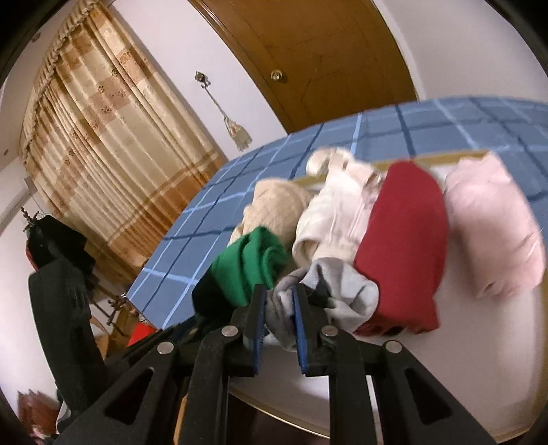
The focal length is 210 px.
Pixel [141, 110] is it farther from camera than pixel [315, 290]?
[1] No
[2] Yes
2

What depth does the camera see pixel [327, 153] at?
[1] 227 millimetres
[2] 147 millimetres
1

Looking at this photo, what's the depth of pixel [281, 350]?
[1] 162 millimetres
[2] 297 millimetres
1

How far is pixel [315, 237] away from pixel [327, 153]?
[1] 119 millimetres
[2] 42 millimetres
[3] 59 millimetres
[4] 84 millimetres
1

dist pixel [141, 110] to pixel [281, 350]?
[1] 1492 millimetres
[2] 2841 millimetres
1

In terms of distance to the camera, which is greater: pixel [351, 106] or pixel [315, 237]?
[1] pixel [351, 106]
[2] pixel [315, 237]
1

